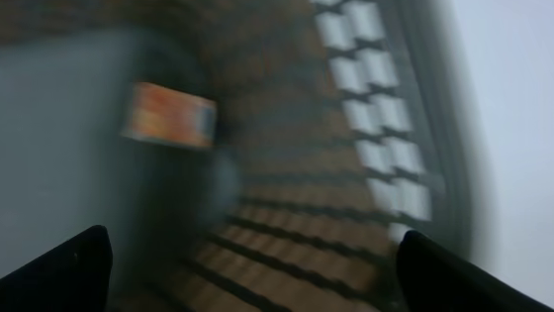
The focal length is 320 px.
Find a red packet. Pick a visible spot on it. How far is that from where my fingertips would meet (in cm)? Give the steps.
Where the fingertips would meet: pixel (258, 247), depth ≈ 9.5 cm
Red packet: pixel (172, 120), depth ≈ 31.7 cm
Forward = object depth − fingertip depth = 31.7 − 9.5 = 22.2 cm
Right of the fingertips ≈ -8.7 cm
Down from the fingertips ≈ -4.7 cm
Straight-line distance = √(forward² + right² + down²) = √(22.2² + (-8.7)² + (-4.7)²) = 24.3 cm
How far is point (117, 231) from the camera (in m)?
0.293
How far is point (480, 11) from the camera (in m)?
0.416
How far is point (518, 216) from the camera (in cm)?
43.5
